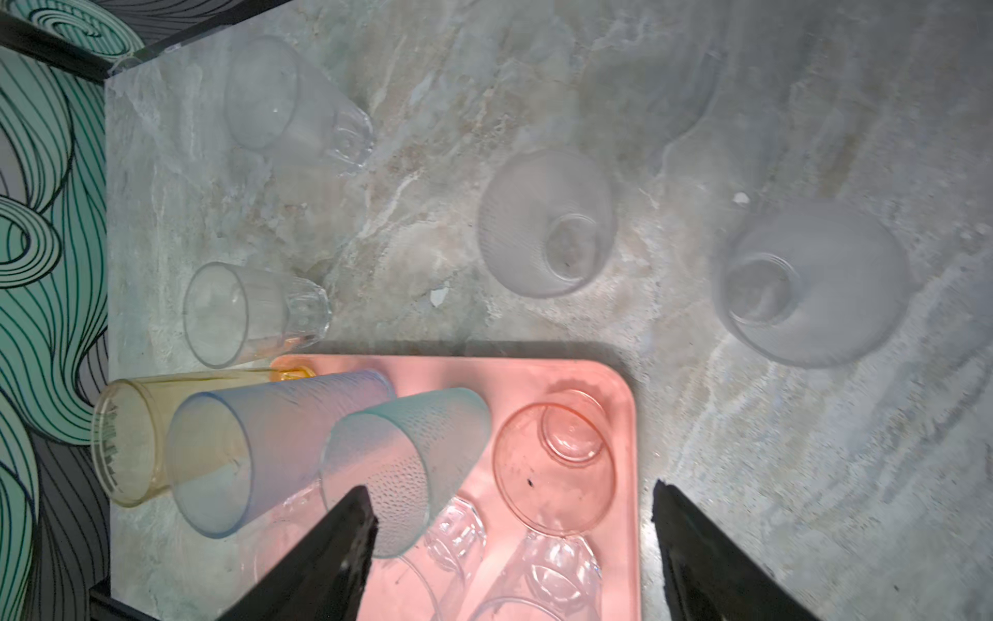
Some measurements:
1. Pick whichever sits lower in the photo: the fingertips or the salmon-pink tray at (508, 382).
the fingertips
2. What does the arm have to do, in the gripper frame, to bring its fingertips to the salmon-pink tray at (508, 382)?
right: 0.1 centimetres; down: 9.4 centimetres; forward: 17.1 centimetres
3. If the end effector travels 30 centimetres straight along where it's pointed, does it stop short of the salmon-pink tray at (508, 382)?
no
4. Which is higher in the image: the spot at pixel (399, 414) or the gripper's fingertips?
the spot at pixel (399, 414)
